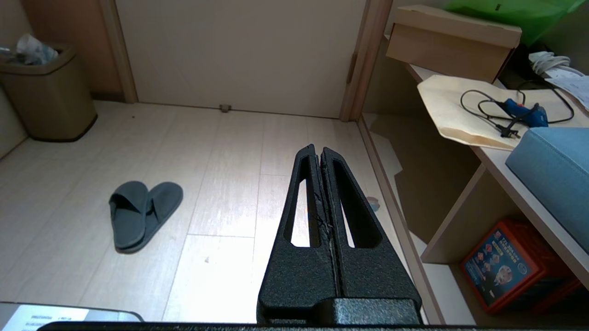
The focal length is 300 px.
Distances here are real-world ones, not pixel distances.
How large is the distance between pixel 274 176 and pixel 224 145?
0.265m

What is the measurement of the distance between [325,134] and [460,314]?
85.8cm

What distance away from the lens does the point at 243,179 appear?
1.074 meters

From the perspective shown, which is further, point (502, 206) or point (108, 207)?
point (108, 207)

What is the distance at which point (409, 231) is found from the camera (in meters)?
0.901

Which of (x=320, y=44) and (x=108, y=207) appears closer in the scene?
(x=108, y=207)

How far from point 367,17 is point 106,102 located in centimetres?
118.9

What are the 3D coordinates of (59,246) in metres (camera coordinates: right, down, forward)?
(-0.638, 0.218, 0.789)

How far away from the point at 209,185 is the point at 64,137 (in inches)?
23.26

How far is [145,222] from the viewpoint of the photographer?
849 mm

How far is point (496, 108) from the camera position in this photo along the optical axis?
72.0 cm

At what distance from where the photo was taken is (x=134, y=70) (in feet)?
4.157

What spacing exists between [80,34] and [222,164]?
0.772 m

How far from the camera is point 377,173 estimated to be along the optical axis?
116.3 centimetres

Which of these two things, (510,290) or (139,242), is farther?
(139,242)

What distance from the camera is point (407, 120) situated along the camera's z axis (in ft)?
4.543

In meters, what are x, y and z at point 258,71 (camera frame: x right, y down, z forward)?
(-0.162, -0.409, 1.293)

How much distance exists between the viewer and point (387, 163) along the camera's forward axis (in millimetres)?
1135

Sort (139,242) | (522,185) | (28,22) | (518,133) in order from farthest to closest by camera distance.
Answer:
(28,22) > (139,242) > (518,133) > (522,185)

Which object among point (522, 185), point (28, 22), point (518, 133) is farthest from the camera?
point (28, 22)

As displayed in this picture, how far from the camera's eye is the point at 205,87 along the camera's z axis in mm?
1327

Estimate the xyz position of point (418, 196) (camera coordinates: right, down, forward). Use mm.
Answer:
(427, 107, 1034)

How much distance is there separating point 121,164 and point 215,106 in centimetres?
49.8
